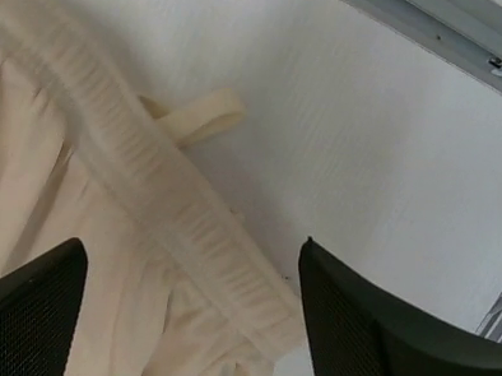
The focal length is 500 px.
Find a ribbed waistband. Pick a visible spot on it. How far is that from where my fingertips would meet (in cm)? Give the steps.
Where the fingertips would meet: pixel (190, 253), depth ≈ 14.9 cm
Ribbed waistband: pixel (158, 186), depth ≈ 21.8 cm
Ahead = object depth - fingertip depth = 21.8 - 14.9 = 6.9 cm
Right of the fingertips ≈ -1.7 cm
Down from the fingertips ≈ -2.1 cm
Straight-line distance = √(ahead² + right² + down²) = √(6.9² + (-1.7)² + (-2.1)²) = 7.4 cm
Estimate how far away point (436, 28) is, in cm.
26.0
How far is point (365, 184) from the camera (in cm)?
25.9
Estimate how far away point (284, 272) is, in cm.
26.9
